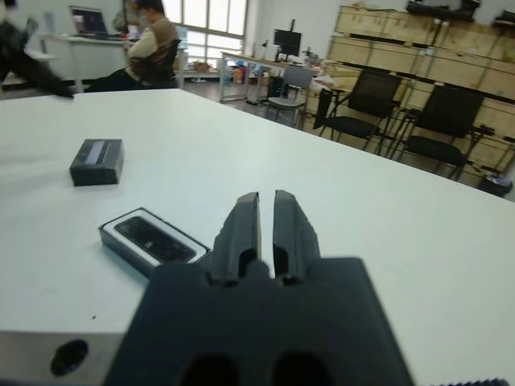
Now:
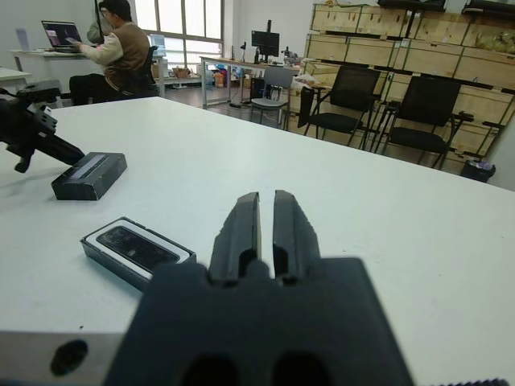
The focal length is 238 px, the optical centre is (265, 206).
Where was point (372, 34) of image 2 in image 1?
[397, 40]
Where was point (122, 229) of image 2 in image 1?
[140, 220]
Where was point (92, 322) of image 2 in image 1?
[105, 312]
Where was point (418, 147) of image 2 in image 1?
[436, 158]
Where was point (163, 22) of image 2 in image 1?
[187, 15]
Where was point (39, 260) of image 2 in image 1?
[55, 245]
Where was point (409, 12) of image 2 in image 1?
[437, 20]
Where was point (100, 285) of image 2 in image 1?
[115, 275]
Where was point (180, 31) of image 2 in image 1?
[203, 25]
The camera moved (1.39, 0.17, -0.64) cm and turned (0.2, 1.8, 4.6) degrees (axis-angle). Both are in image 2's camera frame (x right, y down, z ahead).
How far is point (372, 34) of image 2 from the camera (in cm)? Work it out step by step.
In image 1: (397, 40)
Lens distortion: small
With the camera's turn undone = (397, 40) rotated by (-0.2, -1.8, -4.6) degrees = (374, 34)
Parallax in x = 374 - 372 = 2 px, too small to triangulate
Depth ≈ 244.8 cm
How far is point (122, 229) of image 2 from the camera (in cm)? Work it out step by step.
In image 1: (140, 220)
Lens distortion: small
With the camera's turn undone = (140, 220) rotated by (-0.2, -1.8, -4.6) degrees = (132, 232)
Parallax in x = 132 - 122 = 10 px
Pixels from centre = 132 - 265 = -133 px
Depth = (focal length * move right - pixels from centre * move ahead) / parallax = (238 * 1.39 - (-133) * (-0.64)) / 10 = (330.82 - 85.12) / 10 = 245.7 / 10 = 24.6 cm
